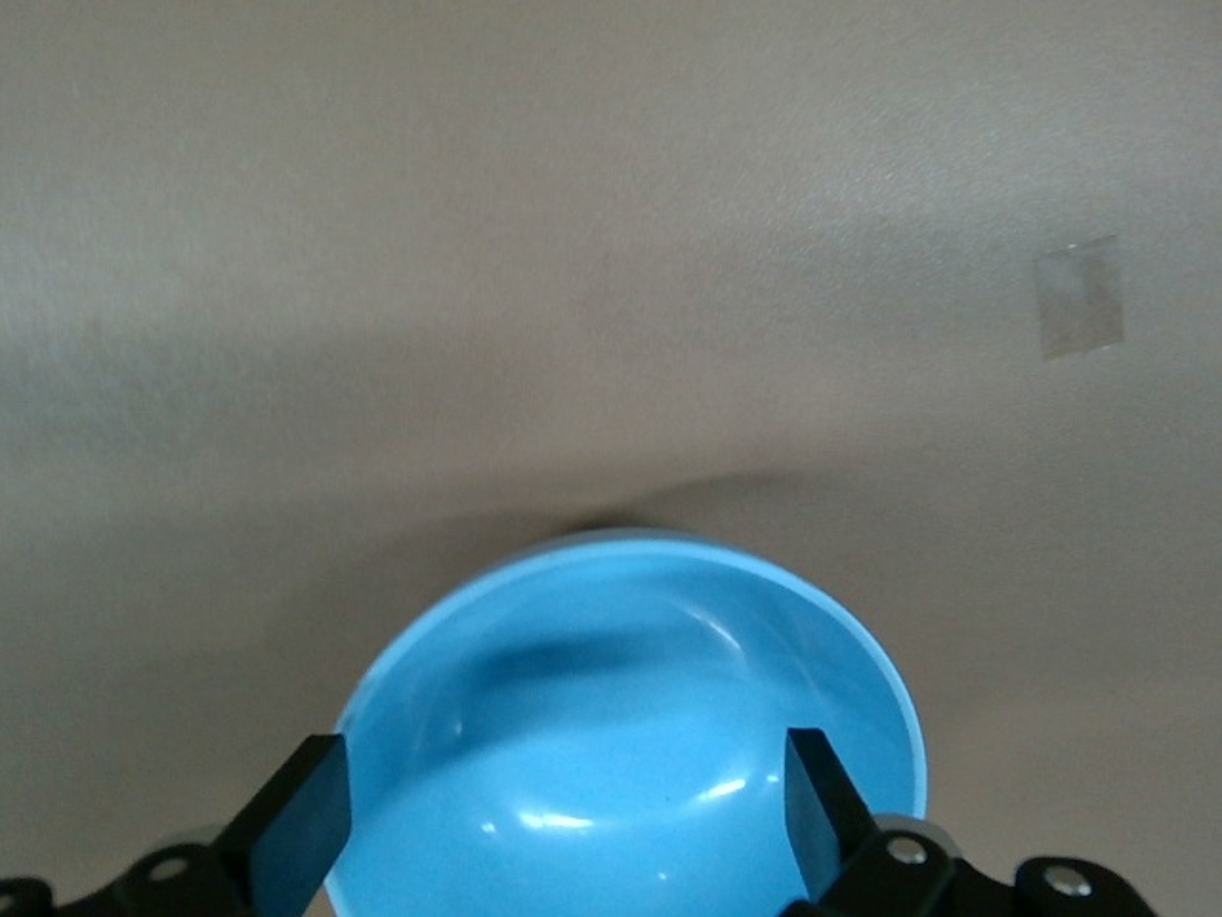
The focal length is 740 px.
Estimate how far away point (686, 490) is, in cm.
20.3
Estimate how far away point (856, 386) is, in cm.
20.1
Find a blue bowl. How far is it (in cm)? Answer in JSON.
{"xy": [566, 740], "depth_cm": 20.2}
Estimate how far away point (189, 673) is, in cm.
20.2
